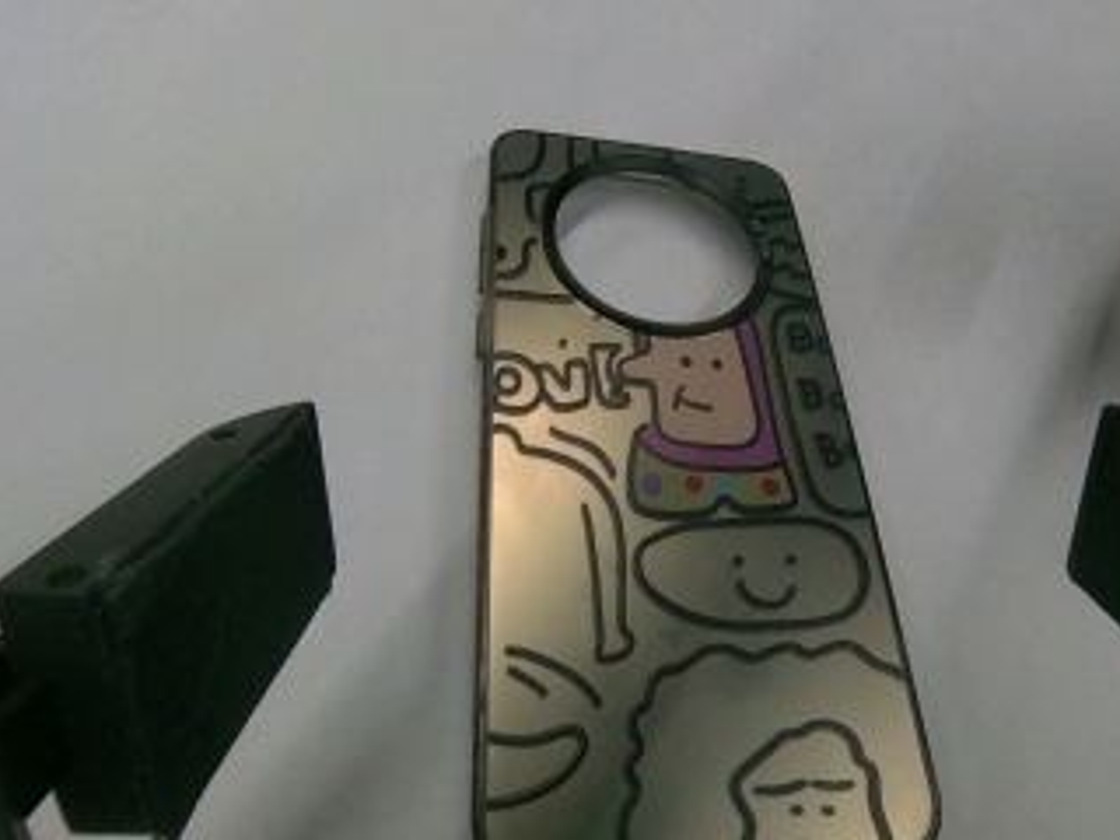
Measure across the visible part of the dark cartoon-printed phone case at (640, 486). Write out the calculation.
Real size ≈ 7.7 cm
Edge pixels: (484, 486), (862, 486)
Apparent size = 862 - 484 = 378 px
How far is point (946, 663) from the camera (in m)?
0.153
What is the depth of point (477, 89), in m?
0.212
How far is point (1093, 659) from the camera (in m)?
0.160
